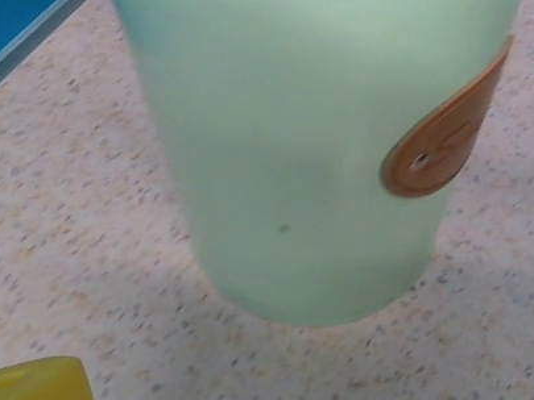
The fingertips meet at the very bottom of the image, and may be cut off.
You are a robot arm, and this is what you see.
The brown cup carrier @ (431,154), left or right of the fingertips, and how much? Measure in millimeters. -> right 22 millimeters
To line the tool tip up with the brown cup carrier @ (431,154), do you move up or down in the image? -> up
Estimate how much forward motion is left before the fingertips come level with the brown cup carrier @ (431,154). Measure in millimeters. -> 52 millimeters
